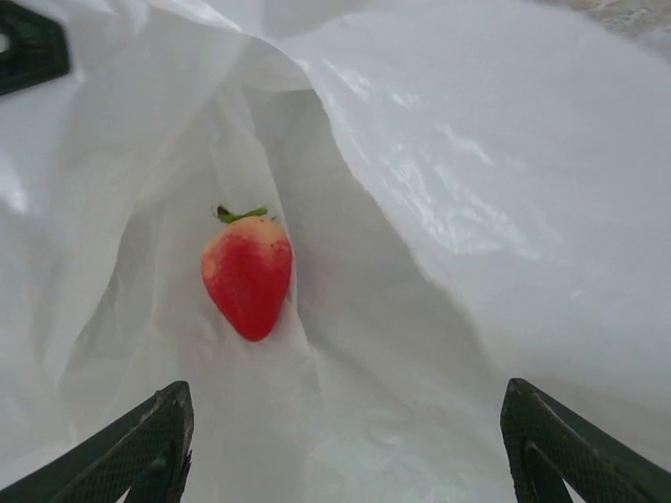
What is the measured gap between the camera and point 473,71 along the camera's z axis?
0.983 ft

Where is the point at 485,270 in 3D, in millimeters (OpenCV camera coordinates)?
(86, 11, 241)

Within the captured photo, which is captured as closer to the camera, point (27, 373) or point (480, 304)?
point (480, 304)

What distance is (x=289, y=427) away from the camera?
240 mm

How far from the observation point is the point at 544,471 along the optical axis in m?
0.080

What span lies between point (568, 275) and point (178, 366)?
0.251 m

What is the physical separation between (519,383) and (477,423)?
14.2 centimetres

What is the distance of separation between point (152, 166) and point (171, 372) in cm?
17.9

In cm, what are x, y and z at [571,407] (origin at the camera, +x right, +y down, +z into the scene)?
(11.6, 7.7, 20.2)

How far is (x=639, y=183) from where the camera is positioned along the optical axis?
0.767 ft

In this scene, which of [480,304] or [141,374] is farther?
[141,374]

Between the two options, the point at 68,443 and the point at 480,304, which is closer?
the point at 480,304

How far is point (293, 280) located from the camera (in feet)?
0.904

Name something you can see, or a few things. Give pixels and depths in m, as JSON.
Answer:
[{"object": "plastic bag", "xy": [472, 210], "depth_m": 0.258}]

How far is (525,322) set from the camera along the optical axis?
22.4 centimetres

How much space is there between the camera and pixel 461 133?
0.282m

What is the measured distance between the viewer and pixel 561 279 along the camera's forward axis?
0.743ft

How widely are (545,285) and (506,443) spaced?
0.161 metres
